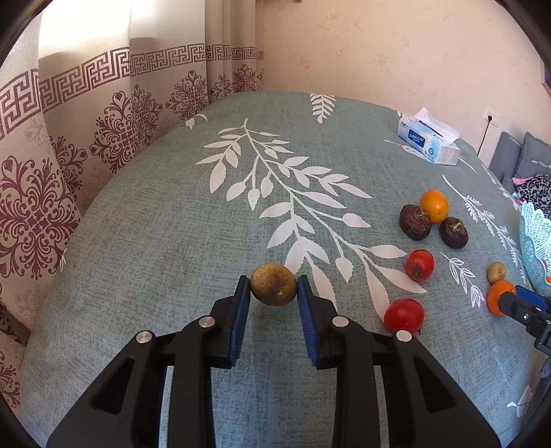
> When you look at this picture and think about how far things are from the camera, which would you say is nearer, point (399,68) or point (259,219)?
Point (259,219).
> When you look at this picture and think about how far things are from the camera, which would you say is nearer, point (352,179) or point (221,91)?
Point (352,179).
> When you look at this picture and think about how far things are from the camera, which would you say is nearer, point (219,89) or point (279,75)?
Point (219,89).
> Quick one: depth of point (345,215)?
198 mm.
